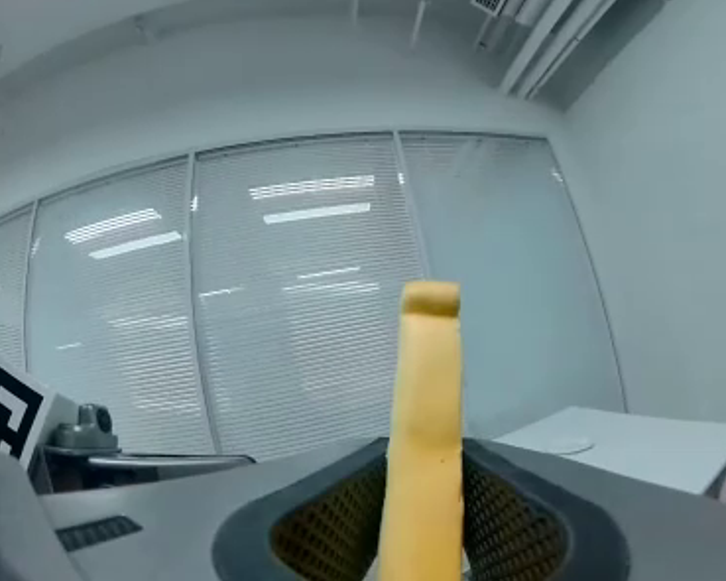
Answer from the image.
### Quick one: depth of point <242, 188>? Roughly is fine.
Around 1.4m.

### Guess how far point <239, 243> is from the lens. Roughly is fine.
I'd estimate 1.4m.

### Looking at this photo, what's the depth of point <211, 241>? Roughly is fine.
1.4m from the camera.

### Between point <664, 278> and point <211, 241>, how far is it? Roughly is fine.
My estimate is 2.3m.

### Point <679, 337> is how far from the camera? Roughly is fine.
Close to 1.0m.

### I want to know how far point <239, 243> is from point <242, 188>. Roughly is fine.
Straight line: 0.3m.

